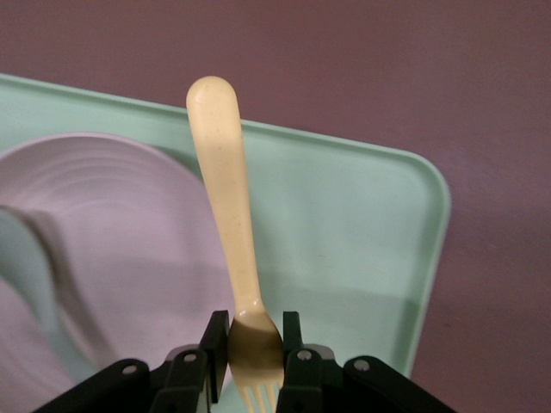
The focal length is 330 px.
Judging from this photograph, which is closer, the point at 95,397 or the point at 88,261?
the point at 95,397

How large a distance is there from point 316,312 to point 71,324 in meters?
0.167

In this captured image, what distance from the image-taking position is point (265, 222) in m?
0.220

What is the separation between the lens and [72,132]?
0.201m

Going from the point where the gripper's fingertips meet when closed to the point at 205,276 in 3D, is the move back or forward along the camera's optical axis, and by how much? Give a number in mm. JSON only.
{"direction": "forward", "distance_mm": 59}

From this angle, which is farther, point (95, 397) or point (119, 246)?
point (119, 246)

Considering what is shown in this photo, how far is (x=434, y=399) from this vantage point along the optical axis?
0.305 ft

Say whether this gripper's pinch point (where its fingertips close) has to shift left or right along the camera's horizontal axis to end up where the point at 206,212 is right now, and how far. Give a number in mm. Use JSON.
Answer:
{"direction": "left", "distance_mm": 36}

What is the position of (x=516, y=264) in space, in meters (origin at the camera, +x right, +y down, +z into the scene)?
(0.163, 0.039, 0.225)

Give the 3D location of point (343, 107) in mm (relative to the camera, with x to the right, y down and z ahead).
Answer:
(43, -65, 216)

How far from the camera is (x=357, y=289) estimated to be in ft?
0.737

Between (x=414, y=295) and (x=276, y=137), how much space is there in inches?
5.52

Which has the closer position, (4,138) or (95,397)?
(95,397)

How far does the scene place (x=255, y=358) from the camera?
5.62 inches

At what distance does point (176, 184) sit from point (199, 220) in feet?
0.091

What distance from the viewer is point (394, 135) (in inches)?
8.56

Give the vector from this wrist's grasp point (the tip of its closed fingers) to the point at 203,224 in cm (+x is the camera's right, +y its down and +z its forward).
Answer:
(-3.8, -4.8, 5.6)

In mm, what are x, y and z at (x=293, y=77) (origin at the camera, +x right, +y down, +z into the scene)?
(10, -85, 215)

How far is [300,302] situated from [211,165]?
138 mm

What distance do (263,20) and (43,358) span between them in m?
0.270

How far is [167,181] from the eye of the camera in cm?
21.5

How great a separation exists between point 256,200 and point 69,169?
0.119m

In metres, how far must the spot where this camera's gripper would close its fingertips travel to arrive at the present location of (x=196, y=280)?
0.075

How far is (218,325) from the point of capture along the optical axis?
0.144 m

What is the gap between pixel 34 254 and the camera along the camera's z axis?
207 mm
